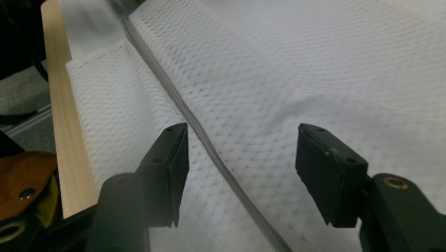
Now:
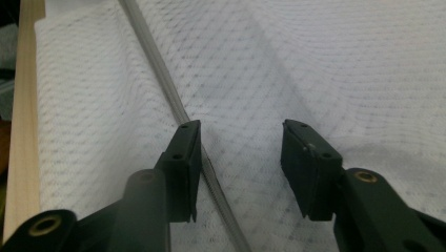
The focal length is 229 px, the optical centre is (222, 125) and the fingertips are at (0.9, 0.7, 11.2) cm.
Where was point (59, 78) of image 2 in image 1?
[93, 100]
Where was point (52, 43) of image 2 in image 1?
[83, 76]
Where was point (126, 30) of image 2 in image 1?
[136, 59]
